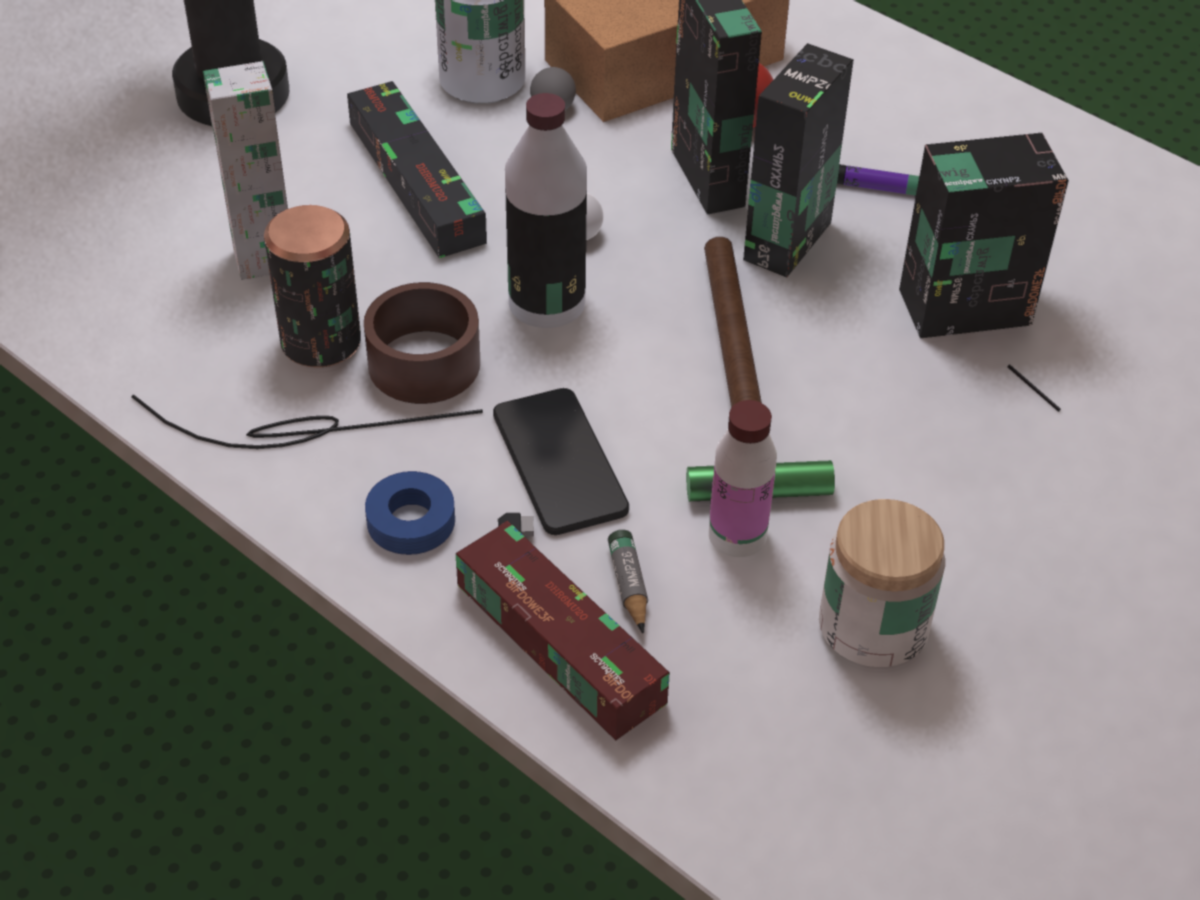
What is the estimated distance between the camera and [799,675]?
51.67 inches

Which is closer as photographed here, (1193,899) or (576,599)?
(1193,899)

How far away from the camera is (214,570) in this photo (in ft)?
7.436

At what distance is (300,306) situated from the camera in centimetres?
146.0

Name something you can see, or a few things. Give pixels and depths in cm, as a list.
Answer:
- marker (629,575): 134.7 cm
- box (562,630): 128.8 cm

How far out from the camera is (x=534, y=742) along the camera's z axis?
1271 mm

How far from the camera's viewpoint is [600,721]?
127.6 centimetres

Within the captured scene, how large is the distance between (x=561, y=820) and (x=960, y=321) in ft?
2.586

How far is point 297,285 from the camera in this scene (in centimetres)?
144.4

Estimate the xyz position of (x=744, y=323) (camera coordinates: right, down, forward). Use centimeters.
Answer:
(11.8, -10.3, 152.5)

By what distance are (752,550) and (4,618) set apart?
1.172m

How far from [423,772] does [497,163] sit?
0.733 meters

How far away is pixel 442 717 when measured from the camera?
6.974 feet

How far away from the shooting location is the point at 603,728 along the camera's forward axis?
127.8 centimetres

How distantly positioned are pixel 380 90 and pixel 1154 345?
2.368 ft

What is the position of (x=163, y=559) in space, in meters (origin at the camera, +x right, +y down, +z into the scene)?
(-0.532, 0.134, 2.277)

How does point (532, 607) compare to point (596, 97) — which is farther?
point (596, 97)

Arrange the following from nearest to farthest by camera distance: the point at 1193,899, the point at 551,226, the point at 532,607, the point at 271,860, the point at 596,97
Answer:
the point at 1193,899 → the point at 532,607 → the point at 551,226 → the point at 596,97 → the point at 271,860
